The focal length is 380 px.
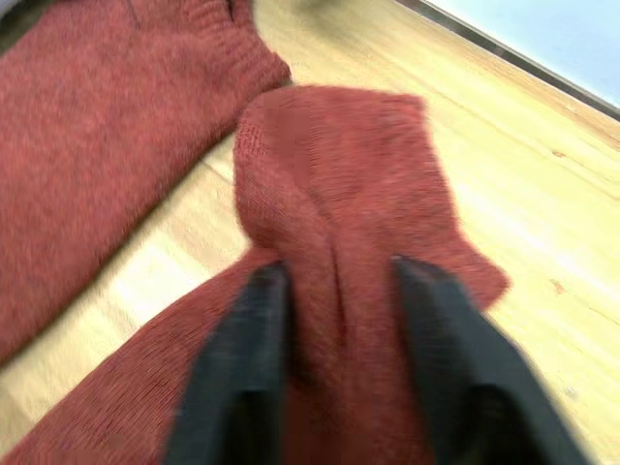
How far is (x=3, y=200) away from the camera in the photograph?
0.121m

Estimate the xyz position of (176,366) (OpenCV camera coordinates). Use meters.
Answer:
(-0.032, 0.032, 0.089)

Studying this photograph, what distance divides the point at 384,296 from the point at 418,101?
2.96 inches

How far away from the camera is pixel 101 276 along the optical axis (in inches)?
4.66

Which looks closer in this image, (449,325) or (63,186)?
(449,325)

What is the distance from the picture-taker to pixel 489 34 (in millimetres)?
160

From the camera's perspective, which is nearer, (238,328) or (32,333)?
(238,328)

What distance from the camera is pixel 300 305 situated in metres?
0.092

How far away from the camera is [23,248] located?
0.381 ft

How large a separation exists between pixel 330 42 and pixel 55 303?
0.140 meters

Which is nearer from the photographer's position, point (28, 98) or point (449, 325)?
point (449, 325)

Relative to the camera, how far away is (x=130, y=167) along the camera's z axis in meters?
0.131

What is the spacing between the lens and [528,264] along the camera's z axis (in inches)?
4.89

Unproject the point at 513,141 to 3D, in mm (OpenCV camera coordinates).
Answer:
(77, -33, 142)

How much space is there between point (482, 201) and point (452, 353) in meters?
0.080

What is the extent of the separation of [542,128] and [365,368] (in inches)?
4.73

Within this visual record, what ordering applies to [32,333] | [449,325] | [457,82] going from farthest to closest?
1. [457,82]
2. [32,333]
3. [449,325]

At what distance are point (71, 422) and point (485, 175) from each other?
143 millimetres

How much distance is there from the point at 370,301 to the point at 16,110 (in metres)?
0.136

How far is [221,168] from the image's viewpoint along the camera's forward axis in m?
0.132

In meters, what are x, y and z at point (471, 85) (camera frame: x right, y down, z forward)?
(0.065, -0.058, 0.153)

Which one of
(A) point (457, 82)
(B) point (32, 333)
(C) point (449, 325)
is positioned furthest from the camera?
(A) point (457, 82)

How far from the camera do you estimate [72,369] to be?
108 mm
